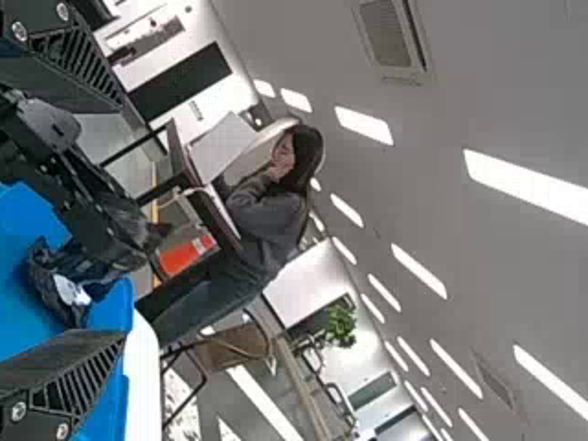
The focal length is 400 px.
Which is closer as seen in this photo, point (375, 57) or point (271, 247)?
point (271, 247)

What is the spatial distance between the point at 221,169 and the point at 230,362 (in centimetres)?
122.3

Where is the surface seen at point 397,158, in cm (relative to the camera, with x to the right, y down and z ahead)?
(110.3, -66.3, 436.6)

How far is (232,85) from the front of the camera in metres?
7.173

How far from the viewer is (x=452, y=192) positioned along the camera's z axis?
3735 mm

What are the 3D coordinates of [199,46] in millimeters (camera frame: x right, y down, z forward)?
(-1600, -2919, 6572)

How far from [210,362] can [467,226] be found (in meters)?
2.785

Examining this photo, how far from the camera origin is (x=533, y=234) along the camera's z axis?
9.948 ft

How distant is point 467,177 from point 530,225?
622 millimetres

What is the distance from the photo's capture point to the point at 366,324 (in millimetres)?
8384

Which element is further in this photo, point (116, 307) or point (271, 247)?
point (271, 247)

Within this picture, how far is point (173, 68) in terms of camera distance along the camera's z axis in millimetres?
6555

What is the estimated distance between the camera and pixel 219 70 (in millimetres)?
6866

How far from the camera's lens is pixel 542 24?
2138mm

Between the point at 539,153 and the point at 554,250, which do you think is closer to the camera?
the point at 539,153

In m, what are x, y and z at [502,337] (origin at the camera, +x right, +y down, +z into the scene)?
(2.186, 1.232, 4.335)

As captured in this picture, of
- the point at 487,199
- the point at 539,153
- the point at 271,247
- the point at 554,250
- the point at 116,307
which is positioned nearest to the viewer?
the point at 116,307

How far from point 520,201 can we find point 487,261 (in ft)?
3.324

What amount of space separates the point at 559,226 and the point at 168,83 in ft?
19.614

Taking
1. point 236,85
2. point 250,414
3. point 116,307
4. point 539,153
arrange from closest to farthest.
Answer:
point 116,307
point 539,153
point 250,414
point 236,85

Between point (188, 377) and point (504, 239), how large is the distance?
2.752 m

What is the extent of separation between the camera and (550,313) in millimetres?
3347

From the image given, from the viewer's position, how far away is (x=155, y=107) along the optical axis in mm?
6675
